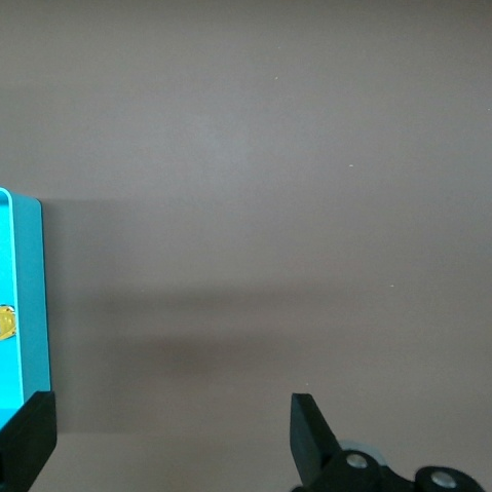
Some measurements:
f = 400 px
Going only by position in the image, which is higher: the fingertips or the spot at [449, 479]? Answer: The fingertips.
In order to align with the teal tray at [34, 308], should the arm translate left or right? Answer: Left.
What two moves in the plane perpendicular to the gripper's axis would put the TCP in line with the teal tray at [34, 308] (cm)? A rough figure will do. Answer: Left: 20 cm, down: 4 cm.
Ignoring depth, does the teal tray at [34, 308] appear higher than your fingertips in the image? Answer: Yes.
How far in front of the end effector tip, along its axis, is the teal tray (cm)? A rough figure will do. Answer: Approx. 33 cm.
